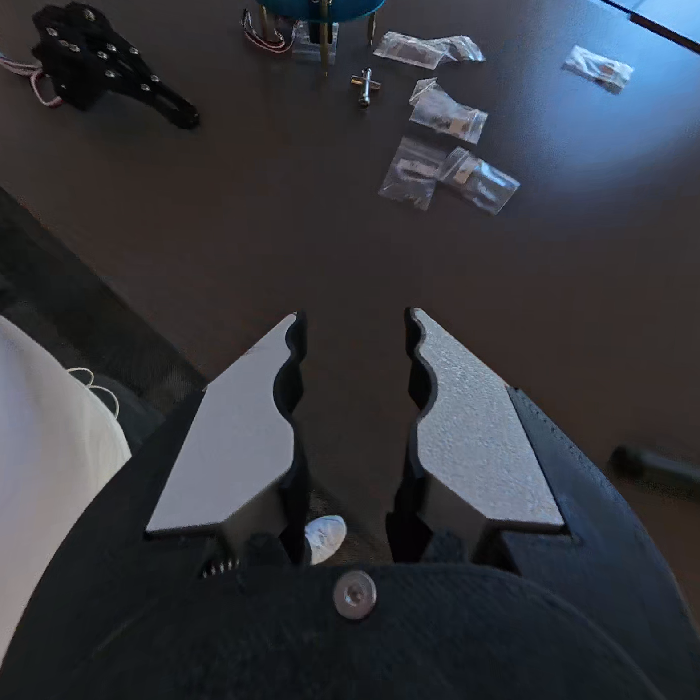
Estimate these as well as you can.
Depth-wise, of the point at column 369, row 9 and the point at column 313, row 57, the nearer is the point at column 369, row 9.
Relative to the camera, the point at column 381, row 158 sits at a depth of 290 mm.
From where the picture was taken, the point at column 302, row 175 is about 278 mm away.
Of the point at column 661, row 29 and the point at column 242, row 380, the one farther from the camera is the point at column 661, row 29.
Measured from the camera, the point at column 439, row 350 is 107 mm away.
